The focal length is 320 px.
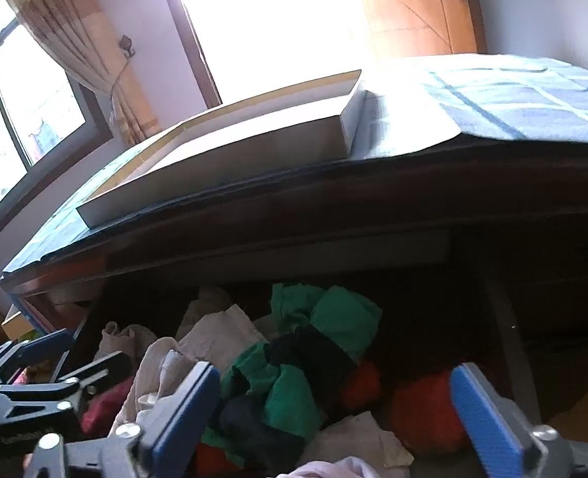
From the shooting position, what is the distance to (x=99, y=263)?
0.301 meters

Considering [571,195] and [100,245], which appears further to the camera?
[100,245]

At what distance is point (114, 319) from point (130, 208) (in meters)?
0.136

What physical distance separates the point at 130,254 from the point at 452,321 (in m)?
0.310

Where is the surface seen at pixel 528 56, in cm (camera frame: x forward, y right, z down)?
(54.1, 57.4, -50.8)

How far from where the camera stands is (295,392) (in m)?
0.165

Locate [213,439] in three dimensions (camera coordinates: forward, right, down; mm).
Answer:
(163, -55, 122)

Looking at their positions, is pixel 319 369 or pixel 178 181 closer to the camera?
pixel 319 369

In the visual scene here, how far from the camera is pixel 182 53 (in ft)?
3.952

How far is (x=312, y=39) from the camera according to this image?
121.0cm

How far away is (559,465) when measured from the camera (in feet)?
0.128

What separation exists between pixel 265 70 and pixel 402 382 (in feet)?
4.663

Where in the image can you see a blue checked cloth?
(560,105)

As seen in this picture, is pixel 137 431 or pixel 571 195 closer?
pixel 137 431

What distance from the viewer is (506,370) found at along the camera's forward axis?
0.132 meters

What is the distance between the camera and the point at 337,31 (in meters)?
1.182

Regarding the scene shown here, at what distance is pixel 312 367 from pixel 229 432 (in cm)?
6.5

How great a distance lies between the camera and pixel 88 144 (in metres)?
1.323
